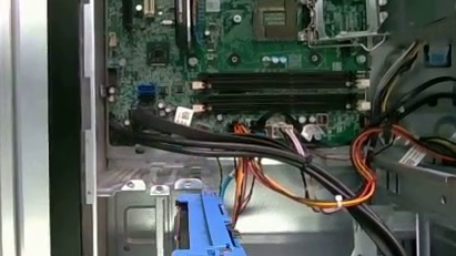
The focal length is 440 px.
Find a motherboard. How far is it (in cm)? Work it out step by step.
Position in the image: (220, 40)
Opposite edges: (106, 11), (366, 22)
Span in pixels = √((366 − 106)² + (22 − 11)²) = 260 px
Actual span ≈ 24.2 cm
Depth = focal length × actual span ÷ span in pixels = 440 × 24.2 ÷ 260 = 41.0 cm
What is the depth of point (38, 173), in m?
0.431
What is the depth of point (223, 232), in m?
0.171
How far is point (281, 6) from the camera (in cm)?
40.9
